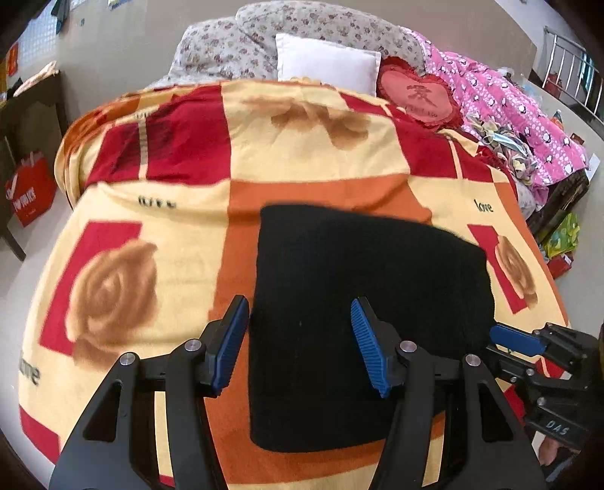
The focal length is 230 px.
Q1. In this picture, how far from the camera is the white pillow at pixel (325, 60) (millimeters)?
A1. 606

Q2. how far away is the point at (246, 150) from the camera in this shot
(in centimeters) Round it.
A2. 28

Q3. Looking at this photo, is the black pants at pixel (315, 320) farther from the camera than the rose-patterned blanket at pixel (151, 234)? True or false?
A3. False.

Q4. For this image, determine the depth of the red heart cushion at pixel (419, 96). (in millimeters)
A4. 687

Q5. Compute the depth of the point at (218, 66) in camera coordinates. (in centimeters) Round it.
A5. 64

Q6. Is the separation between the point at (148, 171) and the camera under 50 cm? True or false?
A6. True.

